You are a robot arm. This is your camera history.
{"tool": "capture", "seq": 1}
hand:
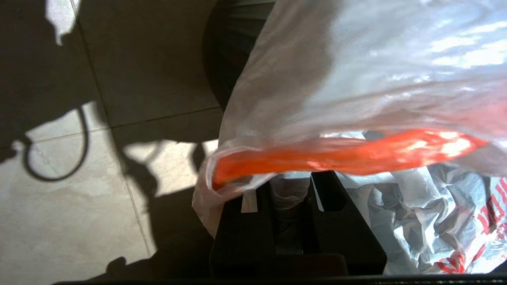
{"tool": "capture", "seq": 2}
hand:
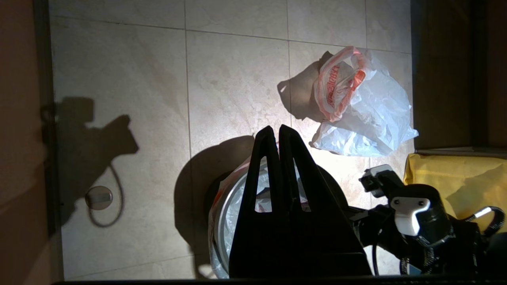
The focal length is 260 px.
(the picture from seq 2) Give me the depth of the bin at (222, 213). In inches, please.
Approximately 17.7 inches.
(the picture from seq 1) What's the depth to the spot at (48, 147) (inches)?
Approximately 13.6 inches.
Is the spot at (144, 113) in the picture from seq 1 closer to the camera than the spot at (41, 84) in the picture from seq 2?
Yes.
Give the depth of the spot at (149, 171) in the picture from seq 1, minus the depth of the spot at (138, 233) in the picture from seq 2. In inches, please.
-9.4 inches.
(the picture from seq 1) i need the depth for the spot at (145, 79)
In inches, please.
Approximately 14.4 inches.
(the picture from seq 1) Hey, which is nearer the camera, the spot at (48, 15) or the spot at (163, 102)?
The spot at (48, 15).
